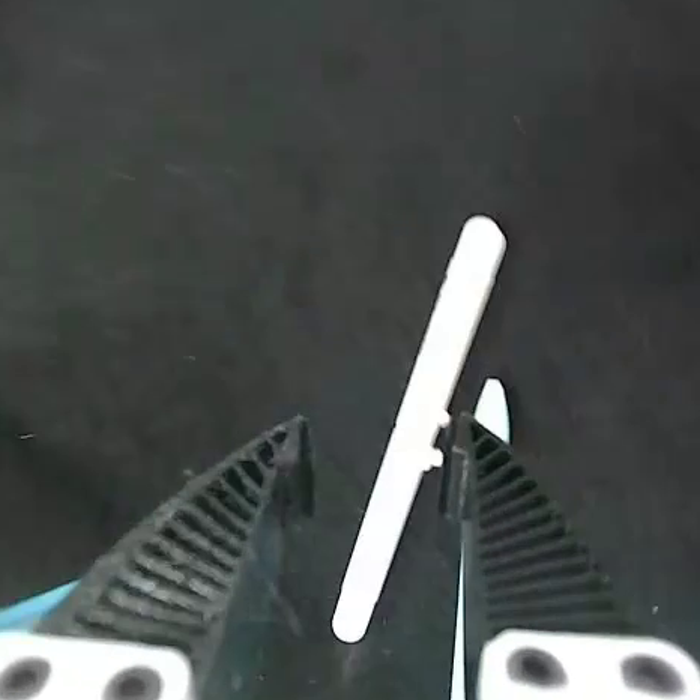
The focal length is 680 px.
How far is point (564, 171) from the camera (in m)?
0.220
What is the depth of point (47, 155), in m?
0.274
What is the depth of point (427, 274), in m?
0.231
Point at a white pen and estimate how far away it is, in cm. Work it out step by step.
Position in the image: (428, 418)
Edges: (351, 642), (492, 220)
Span in pixels = sqrt((492 - 351)^2 + (642 - 220)^2) = 445 px
True span: about 15.1 cm
Distance = focal length * true span / span in pixels = 680 * 15.1 / 445 = 23.1 cm
